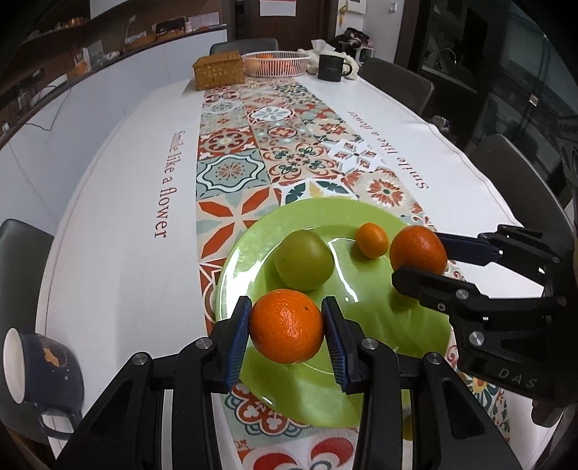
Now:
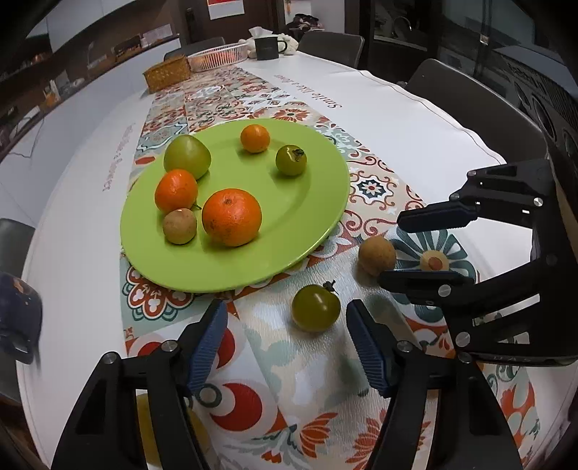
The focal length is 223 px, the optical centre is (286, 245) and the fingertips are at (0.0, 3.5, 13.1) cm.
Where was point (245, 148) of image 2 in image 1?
[362, 251]
